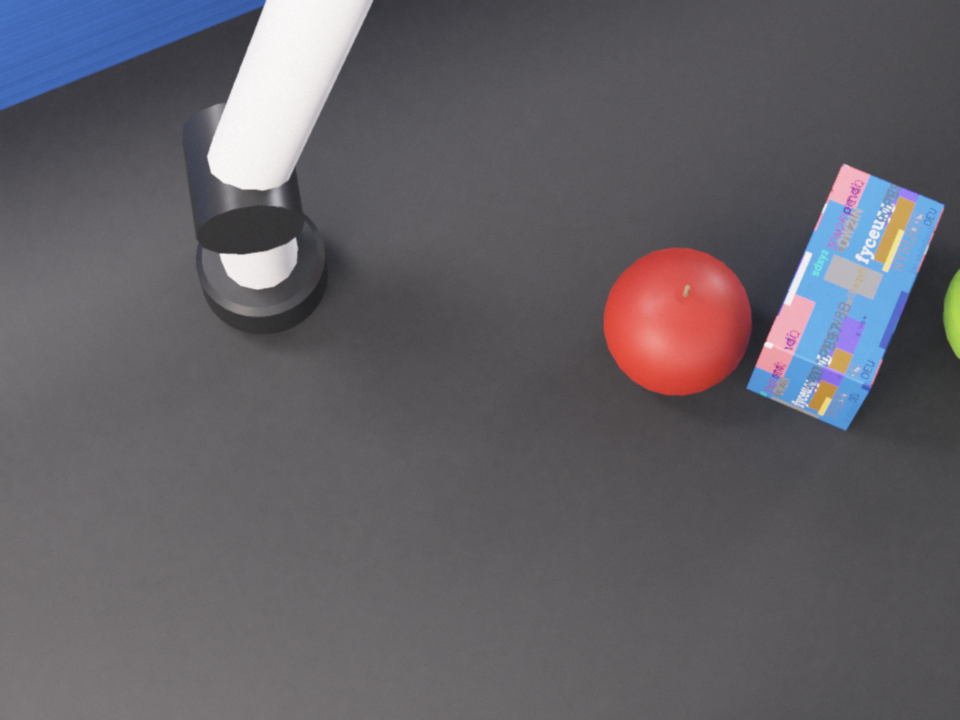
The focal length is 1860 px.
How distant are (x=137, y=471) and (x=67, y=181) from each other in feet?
0.635

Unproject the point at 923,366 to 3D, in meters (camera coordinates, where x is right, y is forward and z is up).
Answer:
(0.262, 1.100, -0.004)

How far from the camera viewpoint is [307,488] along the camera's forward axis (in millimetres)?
1067

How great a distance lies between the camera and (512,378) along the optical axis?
1.094 meters

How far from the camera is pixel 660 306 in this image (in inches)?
40.54

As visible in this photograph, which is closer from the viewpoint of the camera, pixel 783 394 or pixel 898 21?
pixel 783 394

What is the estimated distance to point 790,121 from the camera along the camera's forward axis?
1.159m

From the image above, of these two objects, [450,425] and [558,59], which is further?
[558,59]

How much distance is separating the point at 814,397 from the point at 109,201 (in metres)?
0.438

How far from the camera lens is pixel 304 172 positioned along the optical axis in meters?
1.142

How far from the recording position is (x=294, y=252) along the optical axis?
1.068 metres

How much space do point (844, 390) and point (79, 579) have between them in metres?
0.441

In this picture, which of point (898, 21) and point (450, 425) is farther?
point (898, 21)

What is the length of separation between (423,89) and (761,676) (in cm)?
41.5

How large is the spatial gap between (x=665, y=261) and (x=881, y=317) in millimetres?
123

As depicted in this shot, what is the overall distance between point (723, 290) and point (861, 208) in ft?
0.315

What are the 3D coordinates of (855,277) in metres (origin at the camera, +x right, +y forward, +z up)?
(0.210, 1.042, 0.046)

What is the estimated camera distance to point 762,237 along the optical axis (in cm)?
113.0

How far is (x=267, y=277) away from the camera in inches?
41.83

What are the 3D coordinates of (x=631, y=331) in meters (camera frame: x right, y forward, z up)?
(0.084, 1.037, 0.016)

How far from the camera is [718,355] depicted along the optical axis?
1035mm
